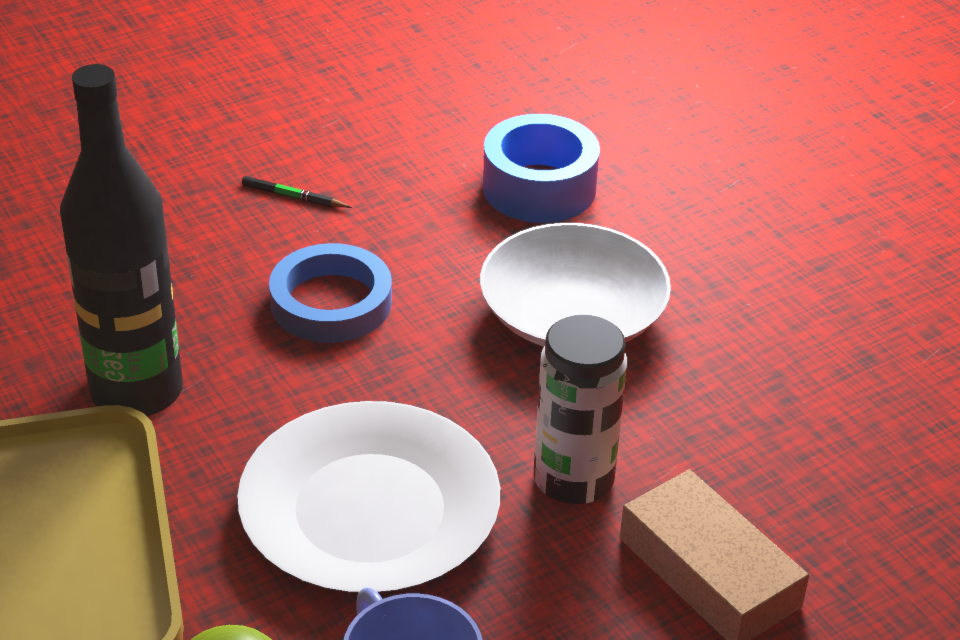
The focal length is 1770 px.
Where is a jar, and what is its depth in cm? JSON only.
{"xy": [579, 408], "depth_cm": 129.3}
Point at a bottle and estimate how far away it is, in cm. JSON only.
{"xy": [118, 260], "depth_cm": 132.1}
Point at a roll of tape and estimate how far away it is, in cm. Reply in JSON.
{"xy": [537, 186], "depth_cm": 160.8}
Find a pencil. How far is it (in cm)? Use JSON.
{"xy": [292, 192], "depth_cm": 164.7}
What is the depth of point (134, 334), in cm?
137.0
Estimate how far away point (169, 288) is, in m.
1.38
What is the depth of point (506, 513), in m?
1.36
